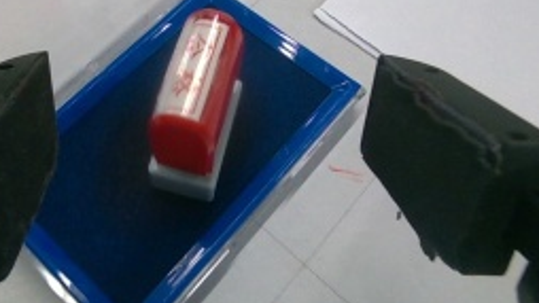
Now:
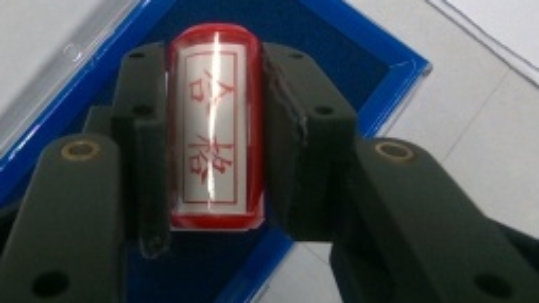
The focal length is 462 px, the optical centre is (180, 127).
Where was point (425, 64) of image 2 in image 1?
[359, 88]
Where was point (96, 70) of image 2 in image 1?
[107, 80]
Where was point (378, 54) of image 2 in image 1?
[323, 79]
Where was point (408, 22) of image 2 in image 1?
[352, 66]
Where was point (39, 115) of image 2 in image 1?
[60, 107]
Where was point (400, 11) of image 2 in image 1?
[345, 58]
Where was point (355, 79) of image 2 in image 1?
[305, 96]
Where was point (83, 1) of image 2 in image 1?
[103, 39]
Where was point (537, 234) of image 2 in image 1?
hidden
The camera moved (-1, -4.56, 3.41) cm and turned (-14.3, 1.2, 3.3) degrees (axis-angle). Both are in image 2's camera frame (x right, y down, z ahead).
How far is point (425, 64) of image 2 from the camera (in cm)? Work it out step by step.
Same point in image 1: (359, 88)
Lens distortion: small
With the camera's turn undone = (359, 88) rotated by (14.3, -1.2, -3.3) degrees = (352, -43)
Disparity in y = -43 - 64 = -107 px
Pixels from centre = -43 - 127 = -170 px
Depth = (focal length × move down - pixels from centre × move ahead) / disparity = (462 × (-4.56) - (-170) × 3.41) / (-107) = (-2106.72 - (-579.7)) / (-107) = -1527.02 / (-107) = 14.3 cm
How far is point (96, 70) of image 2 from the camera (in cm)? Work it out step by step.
Same point in image 1: (107, 80)
Lens distortion: small
With the camera's turn undone = (107, 80) rotated by (14.3, -1.2, -3.3) degrees = (86, -38)
Disparity in y = -38 - 70 = -108 px
Pixels from centre = -38 - 127 = -165 px
Depth = (focal length × move down - pixels from centre × move ahead) / disparity = (462 × (-4.56) - (-165) × 3.41) / (-108) = (-2106.72 - (-562.65)) / (-108) = -1544.07 / (-108) = 14.3 cm
